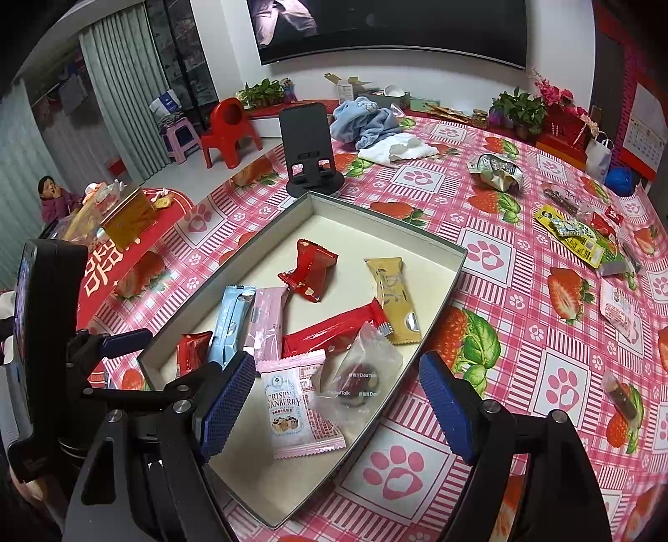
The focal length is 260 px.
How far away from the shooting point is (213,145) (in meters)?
1.45

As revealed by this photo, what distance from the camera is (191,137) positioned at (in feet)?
6.14

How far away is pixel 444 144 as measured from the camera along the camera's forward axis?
1.269 ft

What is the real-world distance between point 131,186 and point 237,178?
0.49m

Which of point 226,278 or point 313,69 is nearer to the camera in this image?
point 226,278

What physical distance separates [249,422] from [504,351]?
0.682ft

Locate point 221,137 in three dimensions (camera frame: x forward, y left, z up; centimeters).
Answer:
(134.8, 74.7, 94.4)

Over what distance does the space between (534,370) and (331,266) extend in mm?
206

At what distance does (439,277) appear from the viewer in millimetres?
221

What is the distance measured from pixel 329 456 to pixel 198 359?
126 millimetres

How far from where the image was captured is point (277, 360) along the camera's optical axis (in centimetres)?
17.8

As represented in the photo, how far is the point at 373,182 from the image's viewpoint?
1.073 ft

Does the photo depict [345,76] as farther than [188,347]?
Yes

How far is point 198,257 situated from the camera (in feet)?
0.91

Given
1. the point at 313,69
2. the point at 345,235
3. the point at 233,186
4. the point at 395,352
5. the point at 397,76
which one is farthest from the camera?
the point at 313,69

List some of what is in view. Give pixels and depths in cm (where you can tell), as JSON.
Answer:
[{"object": "black phone stand", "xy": [309, 150], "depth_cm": 27.7}, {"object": "gold tin", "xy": [127, 217], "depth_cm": 48.5}, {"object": "pink strawberry tablecloth", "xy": [521, 375], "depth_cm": 15.6}, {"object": "clear date packet", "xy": [360, 370]}, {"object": "Crispy Cranberry packet", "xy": [292, 407], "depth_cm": 15.2}, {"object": "shallow cream box", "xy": [454, 259], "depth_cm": 21.3}]

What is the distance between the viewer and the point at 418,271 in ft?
0.75

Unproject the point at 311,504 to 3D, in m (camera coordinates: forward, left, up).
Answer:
(0.126, 0.018, -0.150)
